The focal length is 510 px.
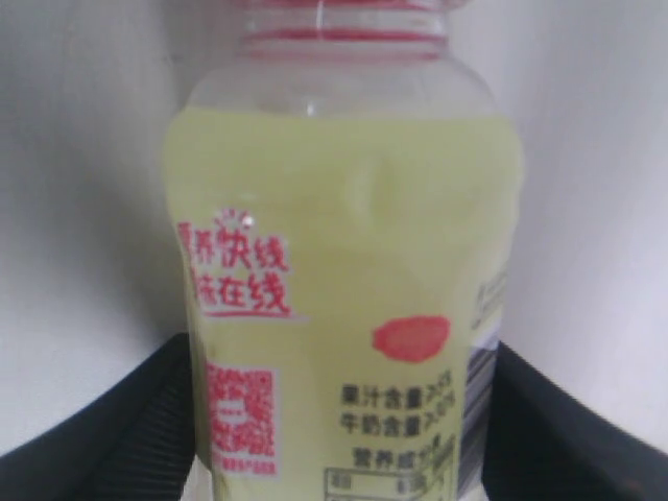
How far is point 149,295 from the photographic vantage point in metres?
0.117

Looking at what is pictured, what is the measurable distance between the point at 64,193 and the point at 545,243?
145 millimetres

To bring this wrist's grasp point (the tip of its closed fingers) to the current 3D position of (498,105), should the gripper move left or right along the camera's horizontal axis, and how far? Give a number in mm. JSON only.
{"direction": "right", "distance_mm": 48}

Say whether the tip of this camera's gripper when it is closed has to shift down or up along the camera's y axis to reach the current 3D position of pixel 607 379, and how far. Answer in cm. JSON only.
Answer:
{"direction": "down", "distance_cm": 3.0}

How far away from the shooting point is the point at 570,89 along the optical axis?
0.528 feet

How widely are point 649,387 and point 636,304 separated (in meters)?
0.051

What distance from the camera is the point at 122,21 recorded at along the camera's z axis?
10.0 centimetres

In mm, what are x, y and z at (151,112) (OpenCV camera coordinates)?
(-37, -24, 107)

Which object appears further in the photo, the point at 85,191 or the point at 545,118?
the point at 545,118

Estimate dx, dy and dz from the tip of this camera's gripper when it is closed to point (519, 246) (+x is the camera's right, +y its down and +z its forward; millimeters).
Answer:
(62, -27, 49)

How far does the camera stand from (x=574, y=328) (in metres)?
0.195

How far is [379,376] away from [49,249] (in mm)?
73

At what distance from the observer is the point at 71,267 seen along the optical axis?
10.8 centimetres

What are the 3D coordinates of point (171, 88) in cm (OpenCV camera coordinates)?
(-3.3, -3.0, 10.7)

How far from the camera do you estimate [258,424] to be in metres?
0.079

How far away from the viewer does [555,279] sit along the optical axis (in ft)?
0.598

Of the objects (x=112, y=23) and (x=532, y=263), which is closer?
(x=112, y=23)

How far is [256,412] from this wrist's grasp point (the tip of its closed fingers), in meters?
0.043

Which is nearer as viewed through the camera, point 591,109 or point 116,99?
point 116,99

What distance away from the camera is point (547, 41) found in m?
0.152

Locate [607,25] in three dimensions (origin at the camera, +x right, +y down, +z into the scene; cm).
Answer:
(8.5, -6.4, 16.1)

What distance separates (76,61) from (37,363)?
63mm

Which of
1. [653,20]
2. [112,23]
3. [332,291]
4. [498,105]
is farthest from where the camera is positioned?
[653,20]

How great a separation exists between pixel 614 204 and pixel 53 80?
0.583 ft

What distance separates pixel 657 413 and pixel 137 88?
263mm

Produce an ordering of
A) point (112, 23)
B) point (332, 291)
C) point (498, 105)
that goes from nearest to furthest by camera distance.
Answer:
point (332, 291)
point (112, 23)
point (498, 105)

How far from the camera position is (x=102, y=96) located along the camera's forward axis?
0.334ft
